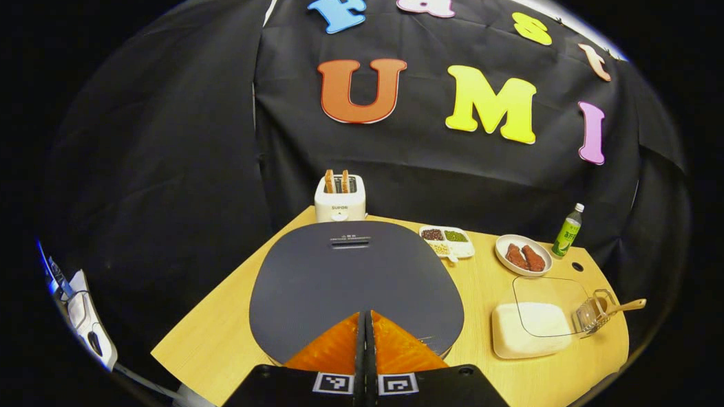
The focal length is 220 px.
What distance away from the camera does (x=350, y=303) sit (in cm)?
16.0

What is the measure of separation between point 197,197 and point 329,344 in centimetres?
81.2

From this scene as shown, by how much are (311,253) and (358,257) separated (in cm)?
4.8

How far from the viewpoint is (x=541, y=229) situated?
695mm

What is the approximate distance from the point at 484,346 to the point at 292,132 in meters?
0.922

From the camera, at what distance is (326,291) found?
17.0 centimetres

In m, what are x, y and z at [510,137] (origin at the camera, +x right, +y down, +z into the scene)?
(0.520, -0.284, 0.618)

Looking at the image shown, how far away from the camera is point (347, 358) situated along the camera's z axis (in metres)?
0.079

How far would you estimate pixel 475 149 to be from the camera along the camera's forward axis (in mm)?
675

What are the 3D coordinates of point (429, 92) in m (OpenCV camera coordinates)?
(0.225, -0.443, 0.644)

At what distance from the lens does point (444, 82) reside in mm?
616

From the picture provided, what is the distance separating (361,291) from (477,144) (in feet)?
2.342

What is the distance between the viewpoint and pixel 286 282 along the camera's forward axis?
0.176 metres

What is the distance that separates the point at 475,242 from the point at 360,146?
53.1 cm

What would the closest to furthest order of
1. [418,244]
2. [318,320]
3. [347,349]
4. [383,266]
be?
[347,349], [318,320], [383,266], [418,244]

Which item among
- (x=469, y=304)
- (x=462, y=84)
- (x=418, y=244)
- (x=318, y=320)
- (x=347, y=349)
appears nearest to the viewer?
(x=347, y=349)

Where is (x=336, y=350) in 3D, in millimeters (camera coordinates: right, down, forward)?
(-14, 83, 87)

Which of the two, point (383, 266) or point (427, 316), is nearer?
point (427, 316)

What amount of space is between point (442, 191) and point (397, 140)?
263mm

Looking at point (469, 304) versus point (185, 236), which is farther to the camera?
point (185, 236)

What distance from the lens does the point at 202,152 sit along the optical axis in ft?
2.017

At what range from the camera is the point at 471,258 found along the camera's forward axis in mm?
511

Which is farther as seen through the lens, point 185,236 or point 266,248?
point 185,236
